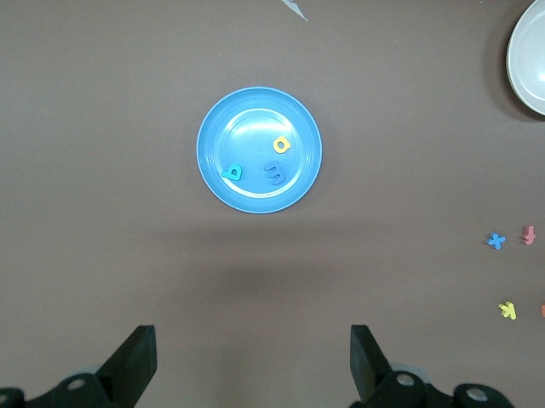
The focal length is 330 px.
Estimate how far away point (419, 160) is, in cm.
55.2
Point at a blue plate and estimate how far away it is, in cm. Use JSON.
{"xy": [258, 140], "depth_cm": 53.7}
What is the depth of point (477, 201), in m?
0.565
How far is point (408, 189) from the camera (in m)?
0.559
